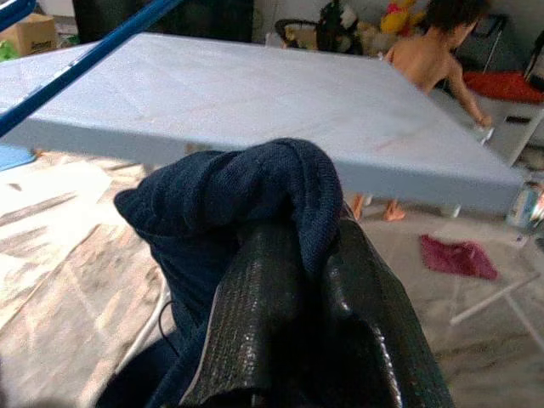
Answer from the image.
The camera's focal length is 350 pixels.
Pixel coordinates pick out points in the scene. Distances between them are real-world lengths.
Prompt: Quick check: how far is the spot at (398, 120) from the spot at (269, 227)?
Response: About 20 in

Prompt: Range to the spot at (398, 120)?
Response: About 21 in

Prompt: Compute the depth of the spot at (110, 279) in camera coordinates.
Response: About 44 in

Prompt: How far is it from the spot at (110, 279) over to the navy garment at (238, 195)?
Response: About 47 in

